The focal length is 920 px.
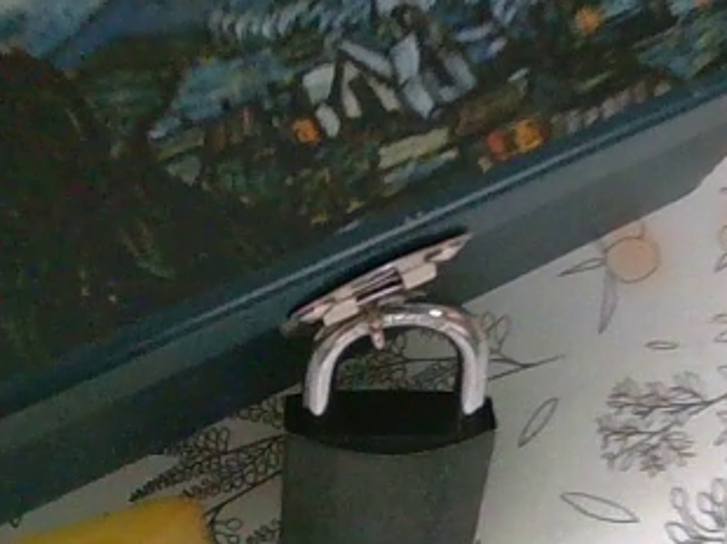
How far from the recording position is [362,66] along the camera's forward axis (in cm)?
10.1

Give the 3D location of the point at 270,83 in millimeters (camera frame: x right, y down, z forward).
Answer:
(-10, -21, 100)

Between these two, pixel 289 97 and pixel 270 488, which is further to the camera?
pixel 270 488

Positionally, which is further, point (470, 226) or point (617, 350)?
point (617, 350)

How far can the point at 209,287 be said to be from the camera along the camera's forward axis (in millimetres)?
94

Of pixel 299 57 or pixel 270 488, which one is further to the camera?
pixel 270 488

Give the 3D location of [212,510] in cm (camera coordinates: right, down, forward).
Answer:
(-2.5, 3.9, 16.1)

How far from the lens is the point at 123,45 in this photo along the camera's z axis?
101 mm

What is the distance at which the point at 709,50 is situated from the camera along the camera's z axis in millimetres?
104

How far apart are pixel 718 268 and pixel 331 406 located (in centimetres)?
8.6

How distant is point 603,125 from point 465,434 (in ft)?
0.182

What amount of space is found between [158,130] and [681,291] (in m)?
0.114

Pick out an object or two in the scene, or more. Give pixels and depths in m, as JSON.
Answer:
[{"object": "padlock", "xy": [390, 449], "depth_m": 0.135}]

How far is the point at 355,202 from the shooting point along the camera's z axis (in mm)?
97

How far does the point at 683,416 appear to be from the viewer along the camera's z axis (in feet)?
0.548

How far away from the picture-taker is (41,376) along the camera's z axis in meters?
0.092

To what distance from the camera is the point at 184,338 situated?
9.6 cm

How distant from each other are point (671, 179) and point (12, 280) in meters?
0.106
